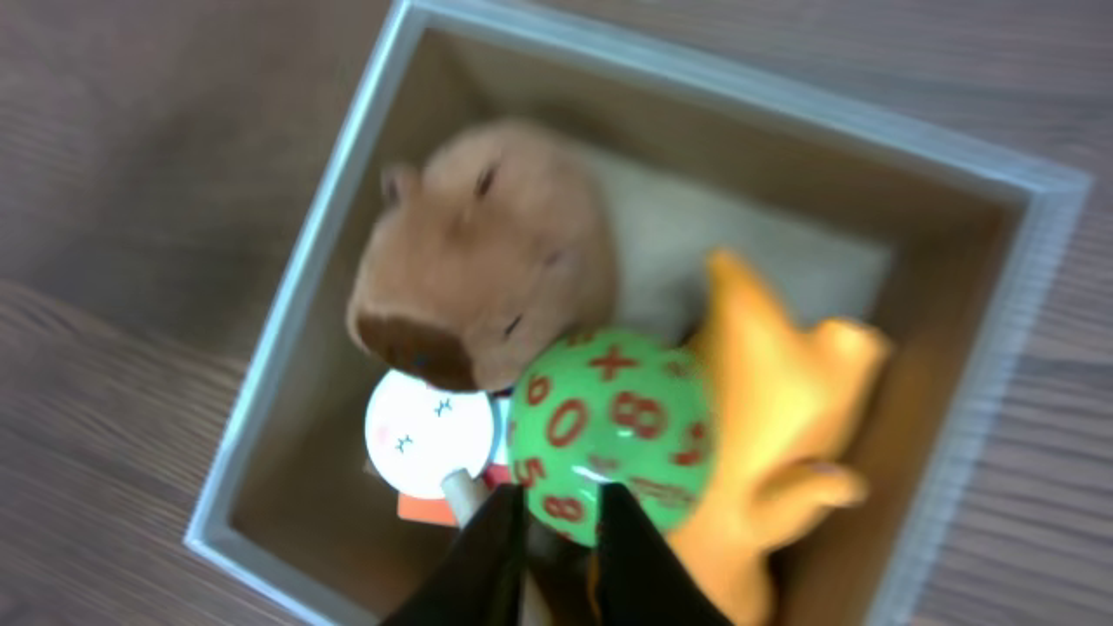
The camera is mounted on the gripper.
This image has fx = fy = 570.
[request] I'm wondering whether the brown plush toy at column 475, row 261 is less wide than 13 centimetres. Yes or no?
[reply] Yes
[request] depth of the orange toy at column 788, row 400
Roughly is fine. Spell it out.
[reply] Eighteen centimetres
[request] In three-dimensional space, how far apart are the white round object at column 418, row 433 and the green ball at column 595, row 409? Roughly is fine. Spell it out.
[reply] Eight centimetres
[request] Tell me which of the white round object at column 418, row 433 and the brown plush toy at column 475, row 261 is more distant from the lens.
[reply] The white round object
